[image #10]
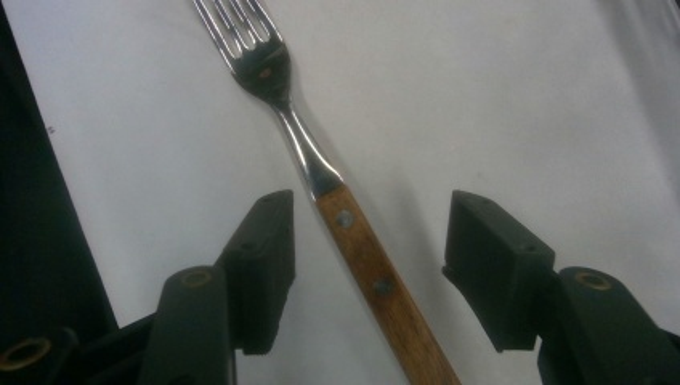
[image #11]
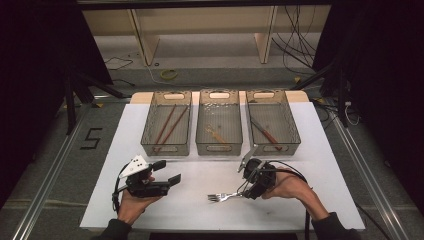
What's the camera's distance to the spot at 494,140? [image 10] ~13.1 centimetres
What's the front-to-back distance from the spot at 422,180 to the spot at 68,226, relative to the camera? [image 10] ~2.5 centimetres
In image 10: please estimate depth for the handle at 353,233 ~12.1 centimetres
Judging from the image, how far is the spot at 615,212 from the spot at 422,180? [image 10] ~7.1 centimetres
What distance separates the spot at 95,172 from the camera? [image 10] ~14.1 centimetres
